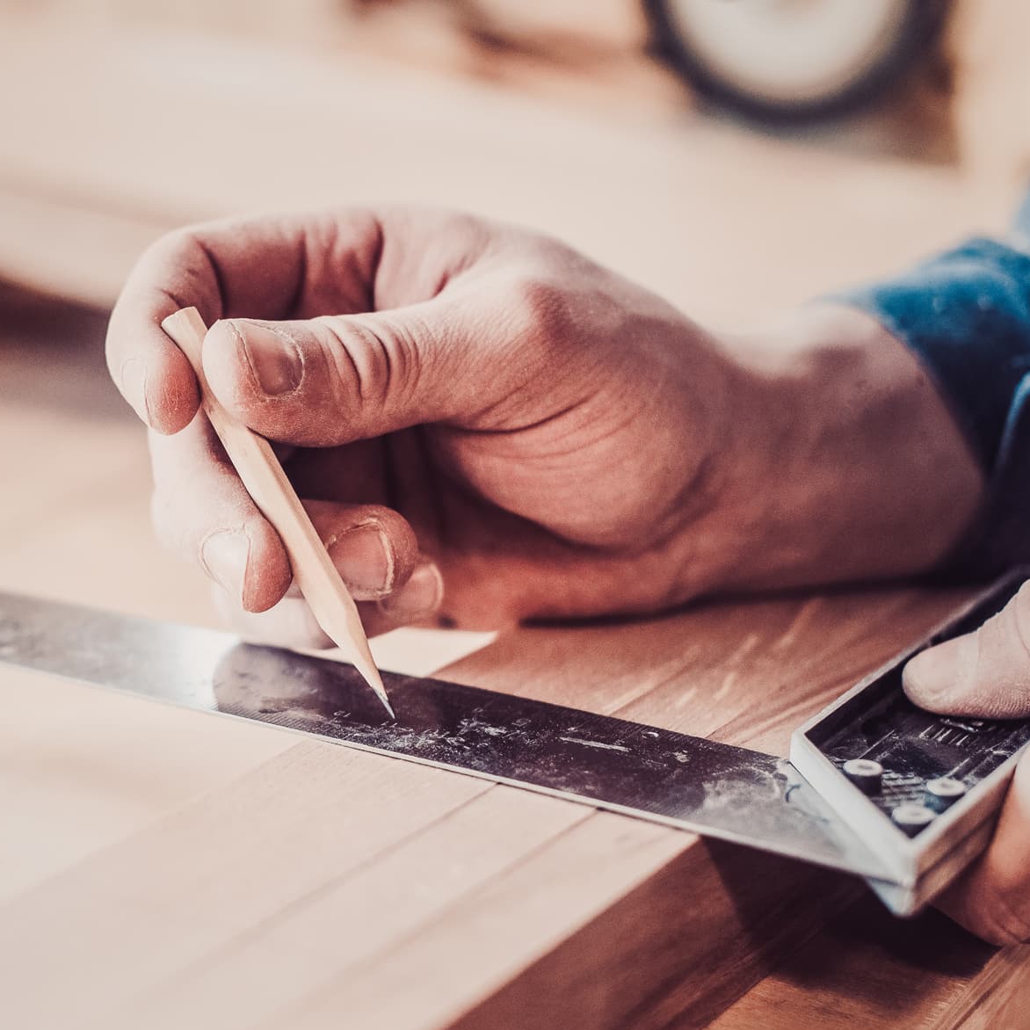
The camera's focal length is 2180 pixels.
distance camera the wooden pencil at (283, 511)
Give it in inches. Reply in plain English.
The estimated depth of the wooden pencil at (283, 511) from the camera is 16.9 in.
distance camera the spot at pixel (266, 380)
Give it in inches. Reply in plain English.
The estimated depth of the spot at pixel (266, 380) from the camera is 16.5 in.
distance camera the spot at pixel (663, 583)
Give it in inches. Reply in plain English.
The estimated depth of the spot at pixel (663, 583) from the camera is 19.4 in.
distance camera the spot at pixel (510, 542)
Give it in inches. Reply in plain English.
The estimated depth of the spot at pixel (510, 542) from the camera is 19.5 in.
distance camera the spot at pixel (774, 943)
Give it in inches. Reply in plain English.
The estimated depth of the spot at pixel (774, 943) from the camera is 16.6 in.
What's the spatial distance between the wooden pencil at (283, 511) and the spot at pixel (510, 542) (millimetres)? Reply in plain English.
The estimated distance from the spot at pixel (510, 542) to the wooden pencil at (283, 511) is 82 mm.
